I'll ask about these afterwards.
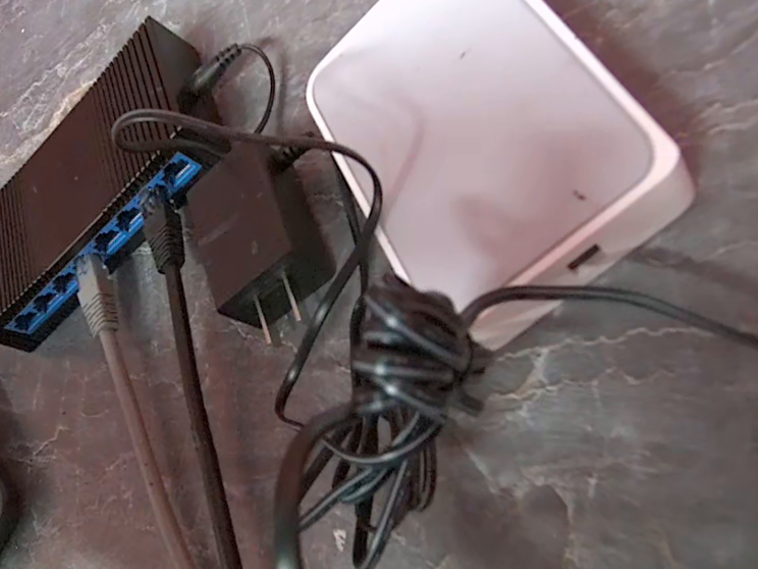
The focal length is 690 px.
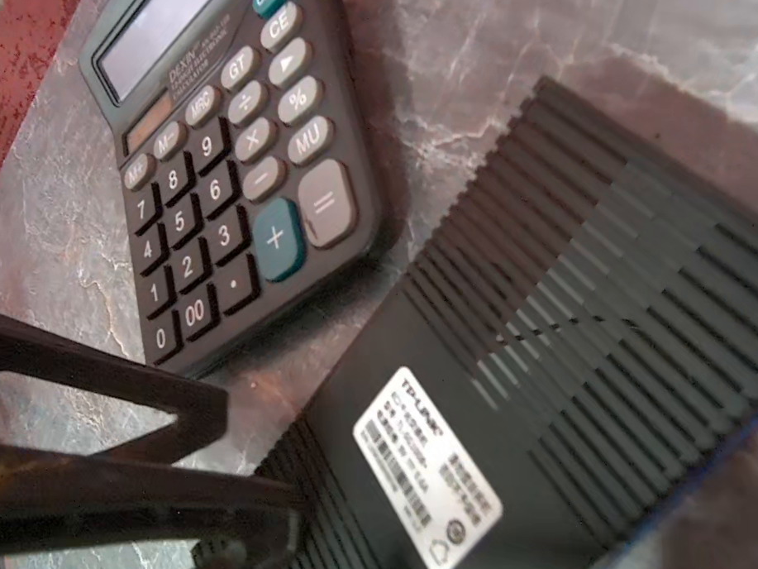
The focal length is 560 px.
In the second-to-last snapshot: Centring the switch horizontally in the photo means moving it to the right.
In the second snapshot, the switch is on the right.
